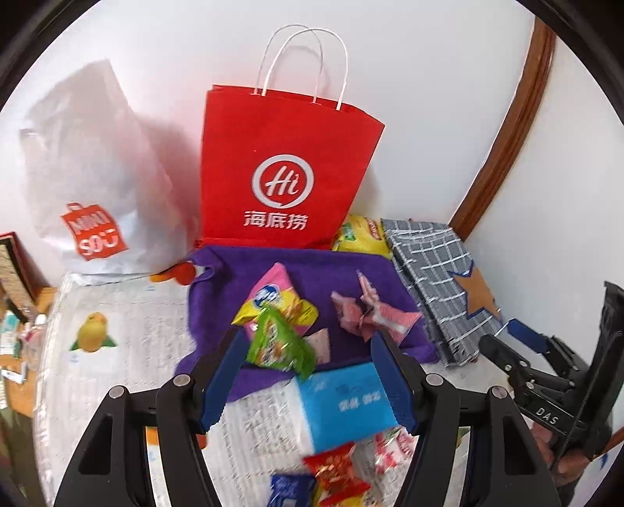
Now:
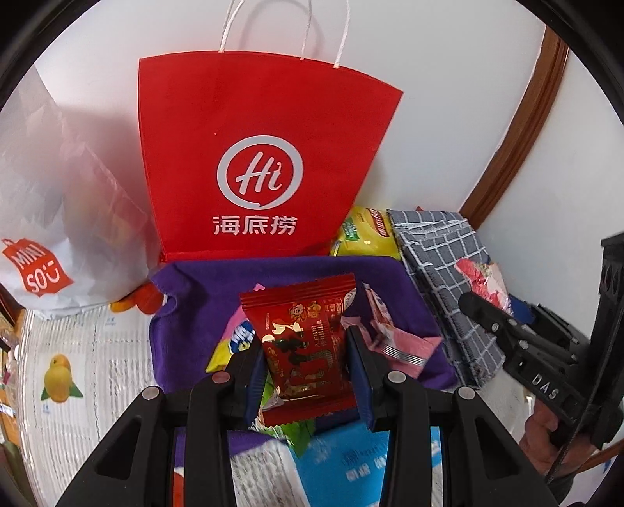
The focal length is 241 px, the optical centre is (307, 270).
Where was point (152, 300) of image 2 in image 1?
[187, 275]
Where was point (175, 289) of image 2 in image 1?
[211, 264]
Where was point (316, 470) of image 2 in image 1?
[315, 397]
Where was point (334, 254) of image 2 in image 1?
[334, 250]
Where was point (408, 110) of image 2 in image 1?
[398, 136]
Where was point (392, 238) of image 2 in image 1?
[384, 242]
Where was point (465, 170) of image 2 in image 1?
[451, 186]
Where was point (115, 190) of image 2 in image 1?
[168, 183]
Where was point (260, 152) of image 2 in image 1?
[284, 166]
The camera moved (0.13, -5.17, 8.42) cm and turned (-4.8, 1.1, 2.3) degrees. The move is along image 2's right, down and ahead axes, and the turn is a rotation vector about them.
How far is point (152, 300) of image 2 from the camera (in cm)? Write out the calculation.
In image 1: (187, 275)
Lens distortion: too large to triangulate
Depth by eye ≈ 26.0 cm
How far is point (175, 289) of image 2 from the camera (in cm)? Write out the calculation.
In image 1: (211, 264)
Lens distortion: too large to triangulate
Depth by eye ≈ 23.6 cm
